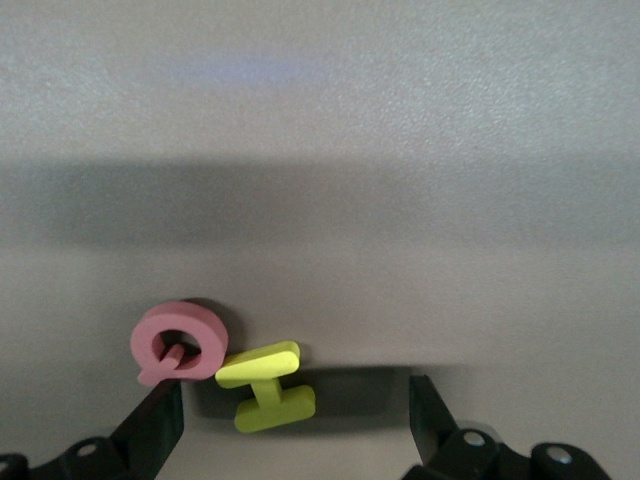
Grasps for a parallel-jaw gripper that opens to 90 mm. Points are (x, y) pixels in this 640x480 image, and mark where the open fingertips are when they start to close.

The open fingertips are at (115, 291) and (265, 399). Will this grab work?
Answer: No

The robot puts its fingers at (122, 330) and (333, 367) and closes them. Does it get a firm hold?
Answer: Yes

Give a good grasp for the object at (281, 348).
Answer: [[204, 420], [254, 303]]

